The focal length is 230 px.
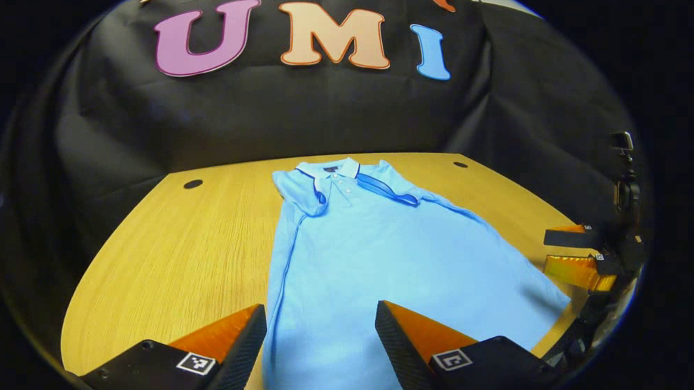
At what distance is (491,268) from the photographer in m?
0.262

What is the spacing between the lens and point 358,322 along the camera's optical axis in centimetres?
19.3

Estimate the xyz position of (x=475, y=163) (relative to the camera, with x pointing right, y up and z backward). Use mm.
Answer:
(489, 148, -744)

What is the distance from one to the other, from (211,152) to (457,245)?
2.166 feet

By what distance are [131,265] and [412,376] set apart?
15.45 inches

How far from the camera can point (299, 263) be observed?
266 millimetres

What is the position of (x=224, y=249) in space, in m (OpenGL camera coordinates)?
(-0.175, -0.086, -0.278)

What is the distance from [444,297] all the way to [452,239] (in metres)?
0.125

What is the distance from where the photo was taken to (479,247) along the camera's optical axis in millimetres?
303

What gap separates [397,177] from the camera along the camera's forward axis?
494 mm

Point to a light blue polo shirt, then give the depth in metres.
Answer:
(360, 268), 0.264 metres

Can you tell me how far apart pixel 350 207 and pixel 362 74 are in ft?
1.591

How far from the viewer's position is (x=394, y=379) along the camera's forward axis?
0.131 metres

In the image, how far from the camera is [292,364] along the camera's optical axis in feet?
0.466

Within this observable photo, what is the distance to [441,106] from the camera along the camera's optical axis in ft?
2.355

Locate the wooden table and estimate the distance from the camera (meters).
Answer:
(171, 254), 0.250 meters

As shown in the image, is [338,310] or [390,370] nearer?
[390,370]

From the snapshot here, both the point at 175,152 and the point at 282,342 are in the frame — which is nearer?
the point at 282,342

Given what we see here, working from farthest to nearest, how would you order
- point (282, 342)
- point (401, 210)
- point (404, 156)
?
1. point (404, 156)
2. point (401, 210)
3. point (282, 342)
